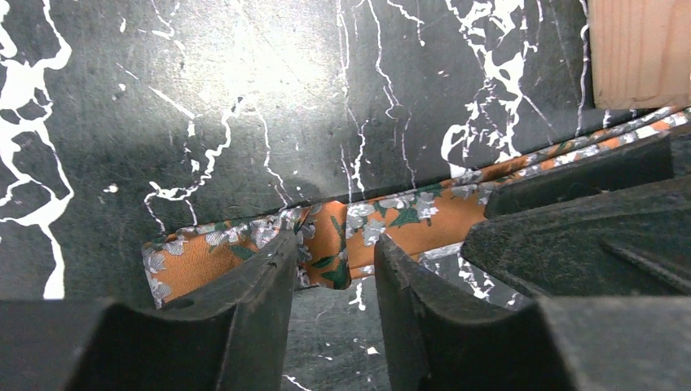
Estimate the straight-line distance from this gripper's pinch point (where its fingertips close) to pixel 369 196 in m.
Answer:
0.039

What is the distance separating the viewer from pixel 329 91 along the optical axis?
0.161 meters

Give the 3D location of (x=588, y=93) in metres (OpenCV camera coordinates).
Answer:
(0.159, -0.067, 0.222)

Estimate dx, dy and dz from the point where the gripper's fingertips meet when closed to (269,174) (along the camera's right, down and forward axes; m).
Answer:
(-0.029, -0.029, 0.009)

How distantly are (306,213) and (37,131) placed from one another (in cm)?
10.3

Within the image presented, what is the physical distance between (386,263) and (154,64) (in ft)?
0.377

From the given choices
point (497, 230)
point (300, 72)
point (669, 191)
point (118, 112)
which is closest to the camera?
point (669, 191)

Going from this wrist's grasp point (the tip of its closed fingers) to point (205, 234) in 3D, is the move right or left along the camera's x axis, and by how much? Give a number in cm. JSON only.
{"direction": "left", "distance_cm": 5.3}

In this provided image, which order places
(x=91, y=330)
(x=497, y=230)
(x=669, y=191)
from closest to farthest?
(x=91, y=330) < (x=669, y=191) < (x=497, y=230)

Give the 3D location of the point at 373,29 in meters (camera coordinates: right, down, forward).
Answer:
(0.016, -0.079, 0.164)

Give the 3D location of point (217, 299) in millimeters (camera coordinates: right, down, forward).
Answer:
(-27, 22, 78)

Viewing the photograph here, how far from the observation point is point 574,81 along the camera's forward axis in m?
0.216

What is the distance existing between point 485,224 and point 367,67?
10.0 centimetres

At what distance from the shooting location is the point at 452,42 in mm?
180

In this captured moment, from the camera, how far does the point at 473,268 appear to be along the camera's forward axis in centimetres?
21.3

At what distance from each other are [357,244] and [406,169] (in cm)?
4.8

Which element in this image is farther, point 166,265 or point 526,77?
point 526,77

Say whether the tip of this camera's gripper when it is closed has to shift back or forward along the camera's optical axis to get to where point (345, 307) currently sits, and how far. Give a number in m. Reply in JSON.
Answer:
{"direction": "forward", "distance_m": 0.036}

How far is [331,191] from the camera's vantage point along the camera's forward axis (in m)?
0.171

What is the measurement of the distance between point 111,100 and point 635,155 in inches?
7.11

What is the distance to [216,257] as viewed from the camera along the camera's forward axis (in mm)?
146

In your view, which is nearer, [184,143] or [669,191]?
[669,191]

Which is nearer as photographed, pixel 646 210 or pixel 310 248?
pixel 646 210

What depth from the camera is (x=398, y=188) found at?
0.184 meters

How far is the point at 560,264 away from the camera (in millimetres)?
90

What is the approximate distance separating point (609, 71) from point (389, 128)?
5.84 inches

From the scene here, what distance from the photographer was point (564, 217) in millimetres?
86
